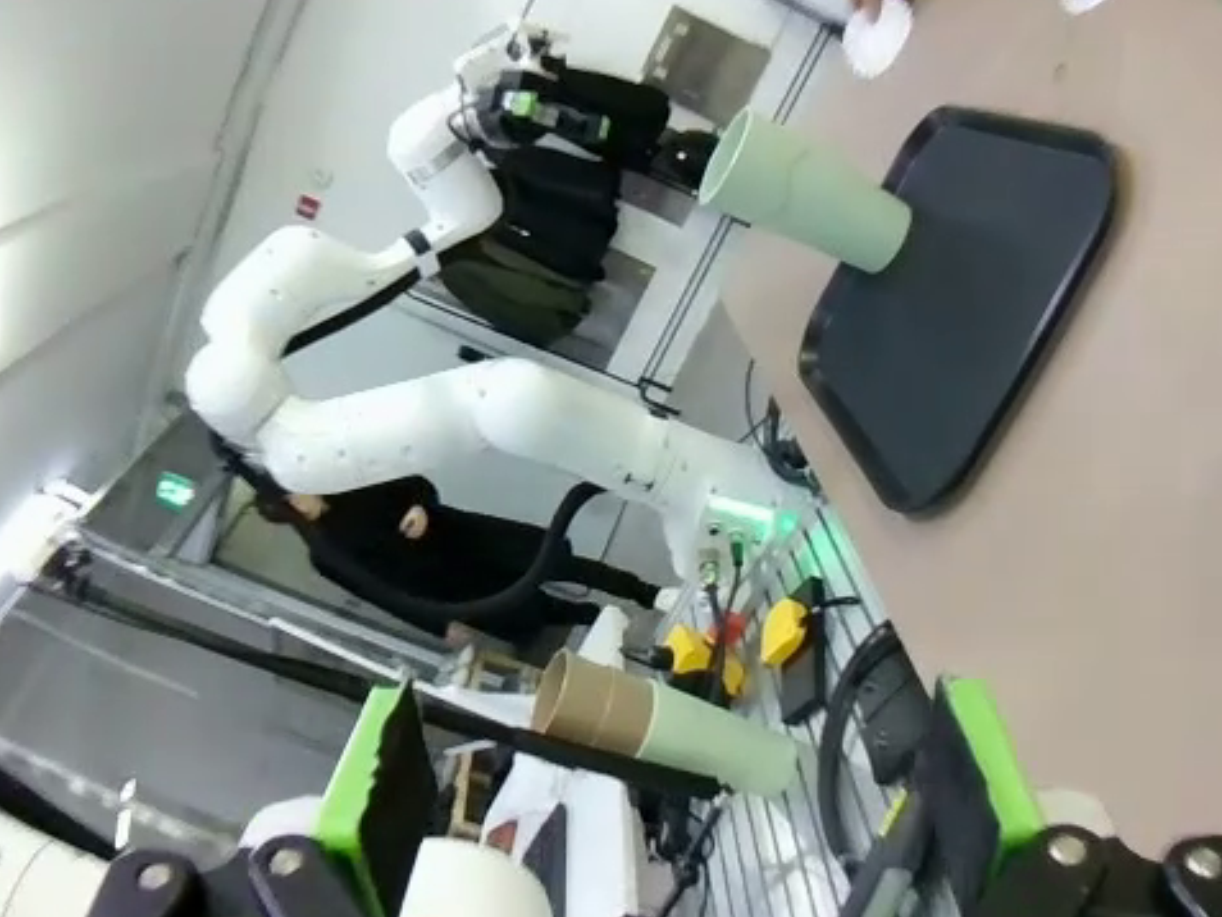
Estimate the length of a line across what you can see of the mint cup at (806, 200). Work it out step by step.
Physical size ≈ 7.6 cm
Opposite edges: (788, 237), (831, 152)
Size in the image = √((831 - 788)² + (237 - 152)²) = 95 px
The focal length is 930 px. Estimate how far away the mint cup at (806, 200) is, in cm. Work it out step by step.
Depth = focal length · physical size / size in the image = 930 · 7.6 / 95 = 74.4 cm
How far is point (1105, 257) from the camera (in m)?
0.460
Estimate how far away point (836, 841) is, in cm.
72.5
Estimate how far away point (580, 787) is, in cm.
121.7
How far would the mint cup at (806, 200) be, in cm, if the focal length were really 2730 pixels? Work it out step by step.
Depth = focal length · physical size / size in the image = 2730 · 7.6 / 95 = 218.4 cm
